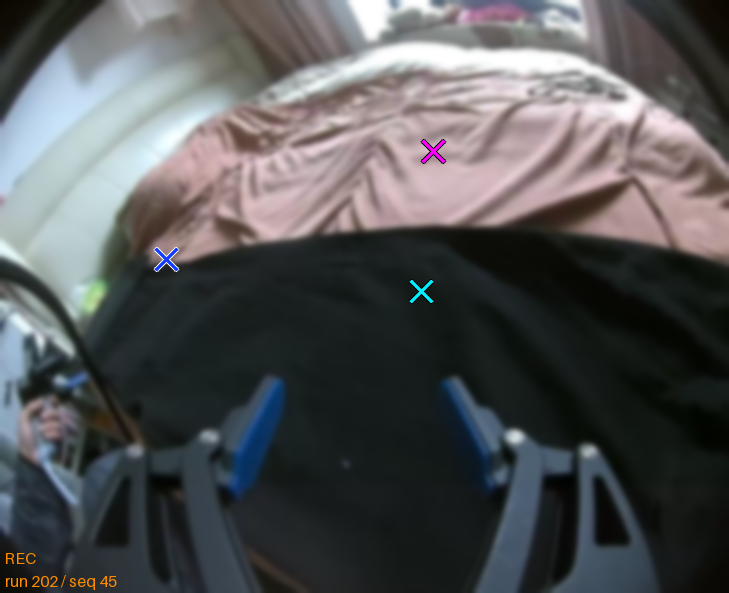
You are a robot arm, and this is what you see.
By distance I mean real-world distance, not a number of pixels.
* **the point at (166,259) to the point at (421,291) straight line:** 55.3 cm
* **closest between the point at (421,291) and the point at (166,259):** the point at (421,291)
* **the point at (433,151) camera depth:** 36.0 cm
